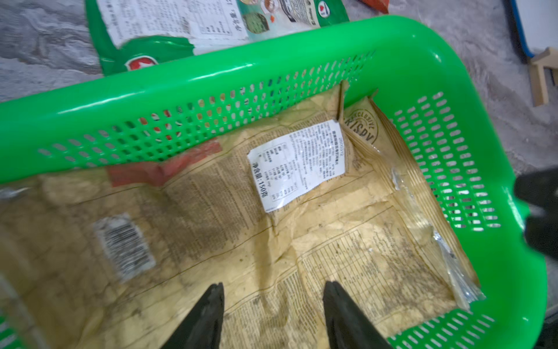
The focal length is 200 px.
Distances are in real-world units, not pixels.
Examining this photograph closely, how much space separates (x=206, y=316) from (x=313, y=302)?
122mm

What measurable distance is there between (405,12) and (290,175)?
33.2 centimetres

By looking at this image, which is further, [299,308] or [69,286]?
[299,308]

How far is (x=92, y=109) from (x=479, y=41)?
1.753ft

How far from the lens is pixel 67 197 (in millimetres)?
120

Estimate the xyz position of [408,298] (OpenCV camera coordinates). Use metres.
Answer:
(0.117, 0.098, 0.170)

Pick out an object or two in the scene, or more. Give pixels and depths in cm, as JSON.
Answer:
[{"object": "tan bags", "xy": [302, 241], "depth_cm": 16.9}, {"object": "basket", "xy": [211, 81], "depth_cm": 11.5}]

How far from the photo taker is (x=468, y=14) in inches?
13.20

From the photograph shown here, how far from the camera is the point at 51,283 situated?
11.5 cm

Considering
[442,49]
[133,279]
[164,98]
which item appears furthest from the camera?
[442,49]

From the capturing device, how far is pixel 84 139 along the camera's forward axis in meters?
0.11

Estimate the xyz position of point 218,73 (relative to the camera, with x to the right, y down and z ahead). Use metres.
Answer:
(-0.032, -0.057, 0.114)

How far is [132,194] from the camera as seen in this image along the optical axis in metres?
0.14

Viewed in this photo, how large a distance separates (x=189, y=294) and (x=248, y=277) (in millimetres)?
43

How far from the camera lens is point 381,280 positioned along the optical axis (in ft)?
0.56

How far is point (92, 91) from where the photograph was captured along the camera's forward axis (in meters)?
0.10

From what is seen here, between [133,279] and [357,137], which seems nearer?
[133,279]

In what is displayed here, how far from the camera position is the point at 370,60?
0.16 metres
